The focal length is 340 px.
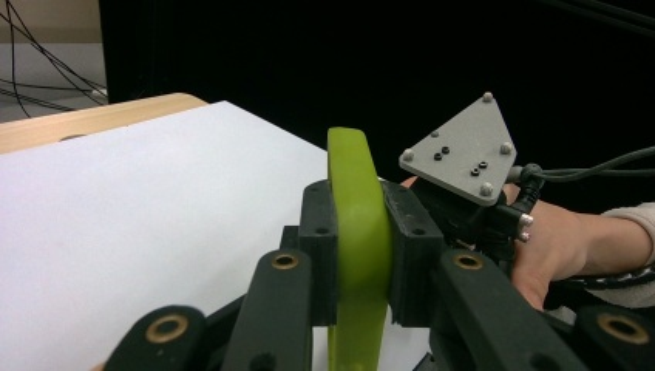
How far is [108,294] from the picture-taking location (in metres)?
0.254

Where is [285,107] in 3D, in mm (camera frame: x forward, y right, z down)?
(1220, -150, -287)

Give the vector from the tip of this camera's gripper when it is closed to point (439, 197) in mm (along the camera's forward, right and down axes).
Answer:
(81, 56, -1)

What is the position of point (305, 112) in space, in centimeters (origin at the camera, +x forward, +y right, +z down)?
(118.8, -7.5, -26.3)

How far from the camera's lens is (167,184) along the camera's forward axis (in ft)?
1.259

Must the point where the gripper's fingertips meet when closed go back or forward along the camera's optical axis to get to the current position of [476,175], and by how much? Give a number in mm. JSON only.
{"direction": "forward", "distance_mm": 68}

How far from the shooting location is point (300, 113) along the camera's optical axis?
1199 millimetres

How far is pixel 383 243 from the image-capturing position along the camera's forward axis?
0.291ft

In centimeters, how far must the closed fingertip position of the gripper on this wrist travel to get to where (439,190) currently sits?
10.0

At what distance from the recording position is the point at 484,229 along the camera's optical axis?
0.192 meters

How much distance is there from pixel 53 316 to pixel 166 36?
4.284 ft

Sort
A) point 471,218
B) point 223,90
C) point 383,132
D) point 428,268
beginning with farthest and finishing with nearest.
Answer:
point 223,90, point 383,132, point 471,218, point 428,268

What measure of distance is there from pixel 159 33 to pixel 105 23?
0.559 feet

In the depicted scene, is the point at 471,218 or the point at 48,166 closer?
the point at 471,218

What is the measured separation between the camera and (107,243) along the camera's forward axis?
0.962 feet

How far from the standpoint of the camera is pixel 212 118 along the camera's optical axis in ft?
1.792

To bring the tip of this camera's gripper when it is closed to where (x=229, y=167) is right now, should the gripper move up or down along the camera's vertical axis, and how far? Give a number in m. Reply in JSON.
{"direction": "up", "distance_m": 0.032}

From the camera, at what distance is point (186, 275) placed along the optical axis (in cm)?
29.0

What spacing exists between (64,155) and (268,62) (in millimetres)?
913

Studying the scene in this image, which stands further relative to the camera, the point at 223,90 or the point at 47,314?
the point at 223,90

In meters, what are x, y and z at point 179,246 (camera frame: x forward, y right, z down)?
(0.316, -0.138, 0.057)

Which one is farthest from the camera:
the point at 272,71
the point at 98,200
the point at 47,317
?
the point at 272,71

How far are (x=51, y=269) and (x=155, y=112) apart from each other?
1.133 feet

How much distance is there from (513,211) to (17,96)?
209.4cm

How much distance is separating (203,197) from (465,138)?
0.293 meters

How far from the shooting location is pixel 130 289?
0.263 m
